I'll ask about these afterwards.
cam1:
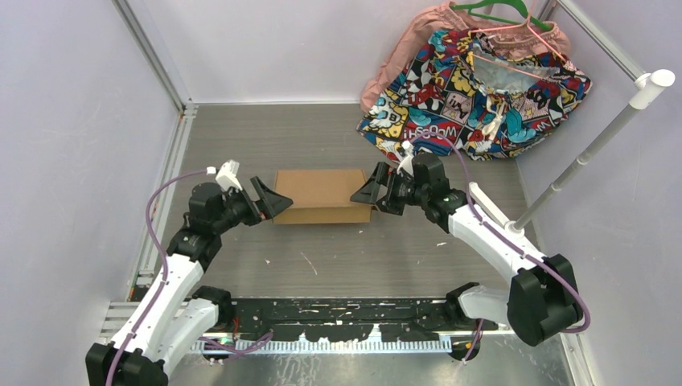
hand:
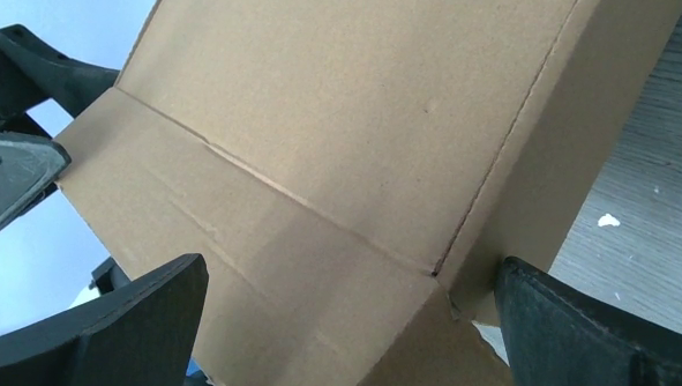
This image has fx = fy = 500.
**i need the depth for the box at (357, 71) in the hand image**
164 millimeters.

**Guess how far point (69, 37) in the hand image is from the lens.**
663 millimeters.

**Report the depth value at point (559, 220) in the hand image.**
160 millimeters.

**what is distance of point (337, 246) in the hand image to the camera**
142 millimeters.

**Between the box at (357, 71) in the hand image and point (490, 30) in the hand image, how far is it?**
45 millimeters.

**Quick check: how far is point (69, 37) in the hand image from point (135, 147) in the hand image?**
530 millimeters.

